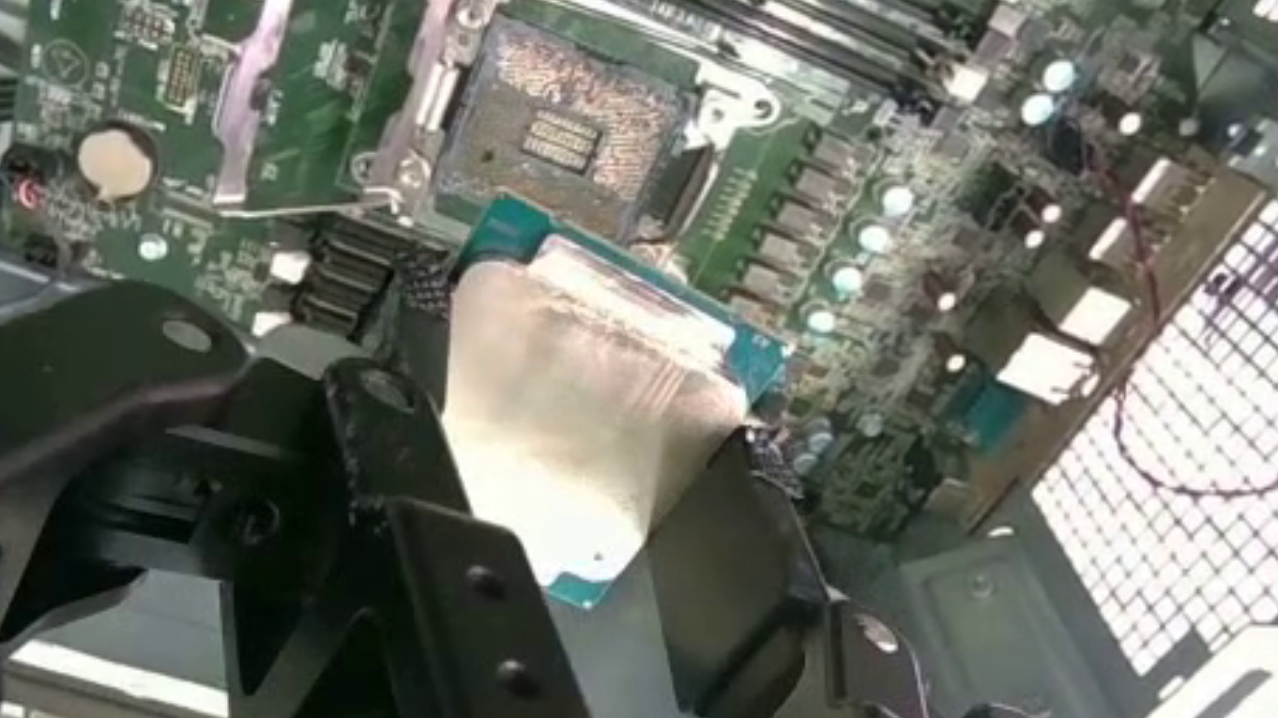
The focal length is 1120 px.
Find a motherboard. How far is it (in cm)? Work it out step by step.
Position in the image: (857, 63)
Edge pixels: (7, 166), (1225, 166)
Size in pixels = 1225 - 7 = 1218 px
Actual size ≈ 32.4 cm
Distance from the camera = focal length × actual size / size in pixels = 1120 × 32.4 / 1218 = 29.8 cm
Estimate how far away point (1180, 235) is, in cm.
29.7
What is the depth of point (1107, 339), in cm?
30.7
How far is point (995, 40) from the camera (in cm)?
27.3
